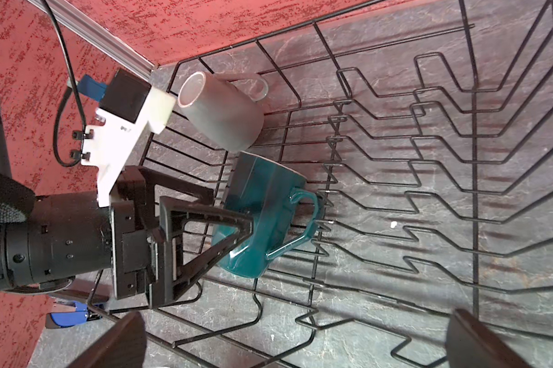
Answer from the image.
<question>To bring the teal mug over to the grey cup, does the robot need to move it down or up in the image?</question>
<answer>up</answer>
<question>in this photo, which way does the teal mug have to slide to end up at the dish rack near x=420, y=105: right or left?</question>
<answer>right</answer>
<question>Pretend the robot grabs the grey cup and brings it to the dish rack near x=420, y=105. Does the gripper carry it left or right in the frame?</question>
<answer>right</answer>
